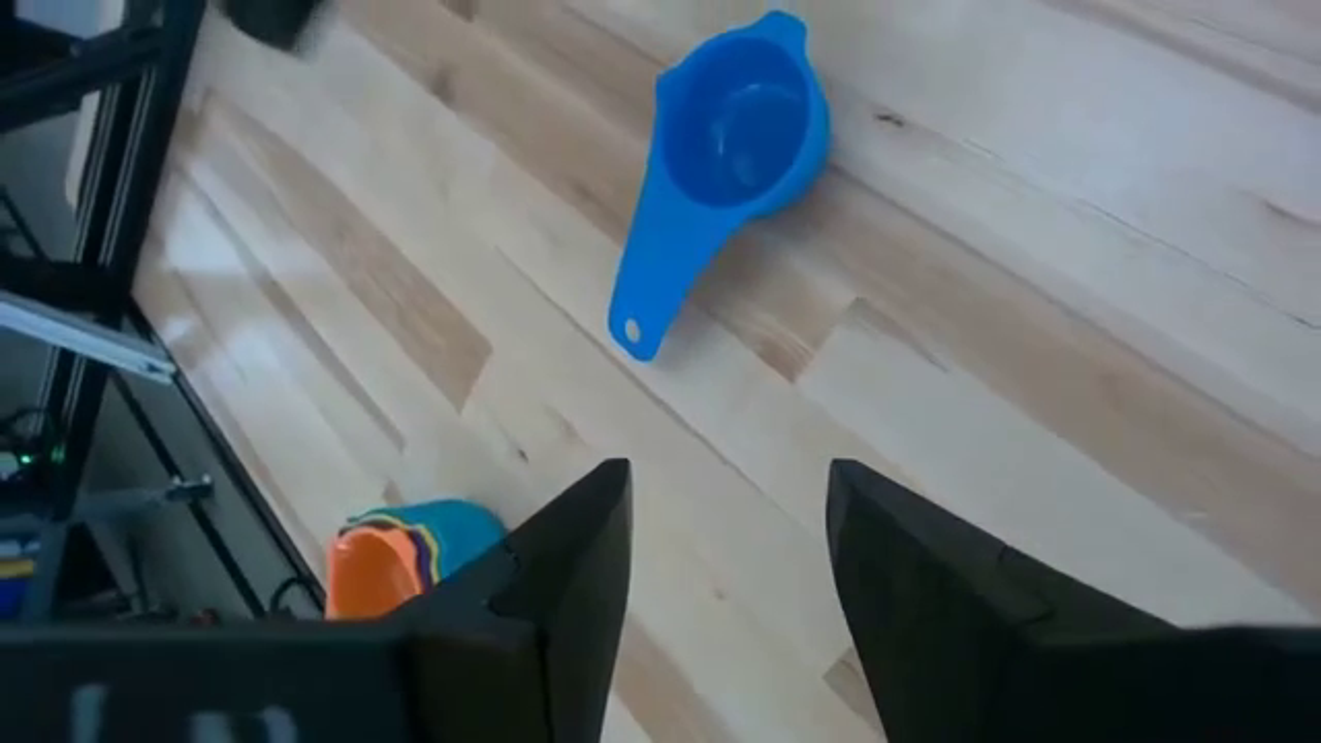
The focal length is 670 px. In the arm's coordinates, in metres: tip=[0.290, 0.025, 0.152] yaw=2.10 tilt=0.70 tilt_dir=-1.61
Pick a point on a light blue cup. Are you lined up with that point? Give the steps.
Light blue cup: pixel (739, 135)
Spot straight below the gripper: (958, 430)
Gap right in the image ≈ -0.081 m
Gap up in the image ≈ 0.117 m
Image right, in the arm's axes = (cos(yaw), sin(yaw)) = (cos(2.10), sin(2.10)) = (-0.505, 0.863)
Image up, in the arm's axes = (-sin(yaw), cos(yaw)) = (-0.863, -0.505)
Move = gap right · image right + gap up · image up = -0.081 · (-0.505, 0.863) + 0.117 · (-0.863, -0.505) = (-0.060, -0.129) m
Target = tip + move = (0.290, 0.025) + (-0.060, -0.129) = (0.230, -0.104) m
Length of the move = √((-0.060)² + (-0.129)²) = 0.142 m
Lined up (within 0.02 m)? 0.142 ≥ 0.02, so no
